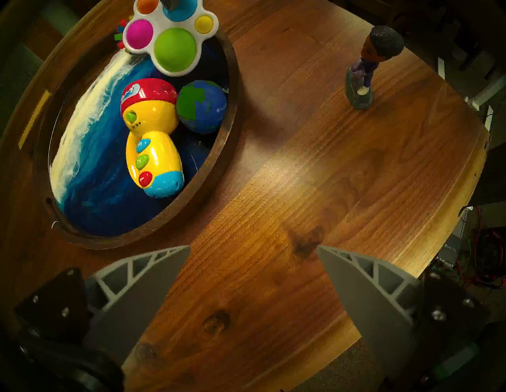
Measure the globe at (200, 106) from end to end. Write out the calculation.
Real span ≈ 6.2 cm
Endpoints: (194, 131), (207, 80)
Apparent span = √((207 − 194)² + (131 − 80)²) = 53 px
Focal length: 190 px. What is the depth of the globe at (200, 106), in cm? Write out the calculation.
Distance = focal length × real span ÷ apparent span = 190 × 6.2 ÷ 53 = 22.2 cm
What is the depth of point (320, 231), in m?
0.246
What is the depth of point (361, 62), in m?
0.220
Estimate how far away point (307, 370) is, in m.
0.224
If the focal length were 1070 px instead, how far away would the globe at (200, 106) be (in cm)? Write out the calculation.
Distance = focal length × real span ÷ apparent span = 1070 × 6.2 ÷ 53 = 125.2 cm
